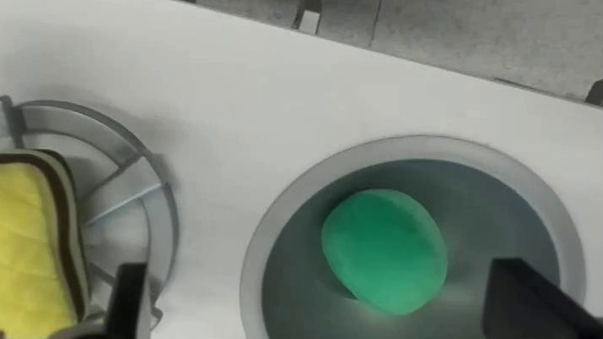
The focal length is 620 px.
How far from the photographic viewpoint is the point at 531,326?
0.147 meters

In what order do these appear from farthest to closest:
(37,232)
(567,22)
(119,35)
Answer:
(567,22)
(119,35)
(37,232)

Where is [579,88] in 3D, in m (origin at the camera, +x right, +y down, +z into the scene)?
(0.298, -0.086, 0.738)

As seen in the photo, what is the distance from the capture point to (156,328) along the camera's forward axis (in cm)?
31.9

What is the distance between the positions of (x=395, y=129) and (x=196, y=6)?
4.23 inches

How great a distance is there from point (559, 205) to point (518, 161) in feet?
0.088

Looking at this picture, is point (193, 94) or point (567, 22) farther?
point (567, 22)

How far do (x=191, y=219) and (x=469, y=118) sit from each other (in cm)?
13.9

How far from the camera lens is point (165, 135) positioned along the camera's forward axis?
0.295 m

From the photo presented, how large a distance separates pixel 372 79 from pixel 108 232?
0.146 meters

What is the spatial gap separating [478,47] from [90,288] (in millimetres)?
562

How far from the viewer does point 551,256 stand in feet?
1.006

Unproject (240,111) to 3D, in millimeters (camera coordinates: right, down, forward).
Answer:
(-29, -27, 294)

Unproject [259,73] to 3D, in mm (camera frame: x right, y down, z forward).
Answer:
(-20, -44, 291)

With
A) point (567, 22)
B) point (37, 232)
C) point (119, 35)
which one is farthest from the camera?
point (567, 22)

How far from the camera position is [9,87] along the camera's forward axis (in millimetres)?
287

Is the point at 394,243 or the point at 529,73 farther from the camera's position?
the point at 529,73

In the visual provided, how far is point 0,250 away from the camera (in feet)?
0.794

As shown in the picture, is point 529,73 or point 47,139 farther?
point 529,73

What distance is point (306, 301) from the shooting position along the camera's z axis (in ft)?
1.041

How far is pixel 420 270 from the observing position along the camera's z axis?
0.306 m

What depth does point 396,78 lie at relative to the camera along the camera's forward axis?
0.970 feet

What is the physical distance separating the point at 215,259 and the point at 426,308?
11.0 cm
